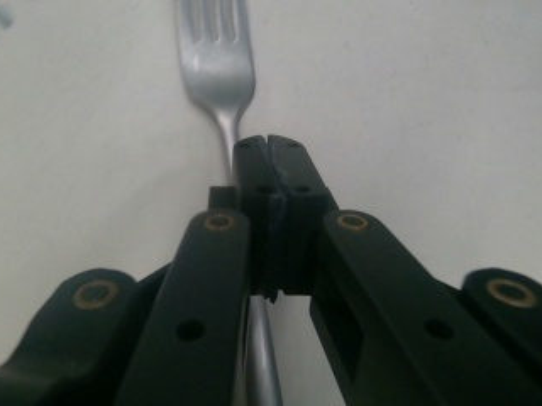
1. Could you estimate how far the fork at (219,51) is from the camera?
Its depth is about 12.4 centimeters.
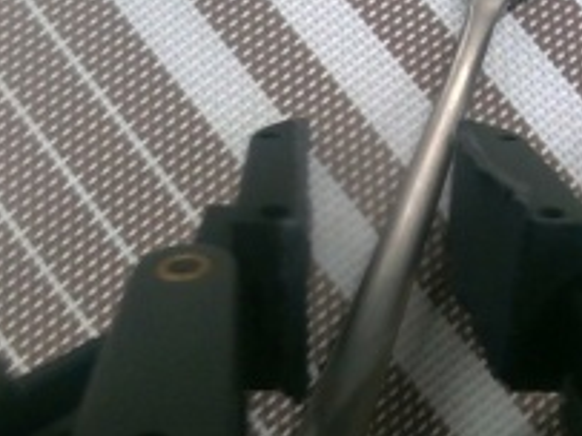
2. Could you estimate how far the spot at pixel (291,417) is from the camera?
Its depth is about 9.5 centimeters.
